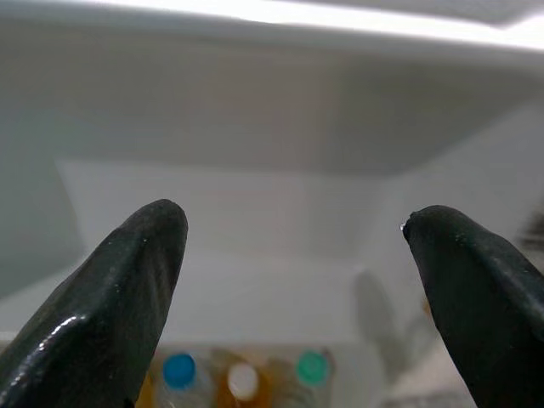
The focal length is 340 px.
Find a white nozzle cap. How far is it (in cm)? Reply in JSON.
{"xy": [242, 374], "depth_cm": 34.9}
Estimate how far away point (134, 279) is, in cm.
6.6
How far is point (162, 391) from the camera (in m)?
0.332
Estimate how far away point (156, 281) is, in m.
0.077
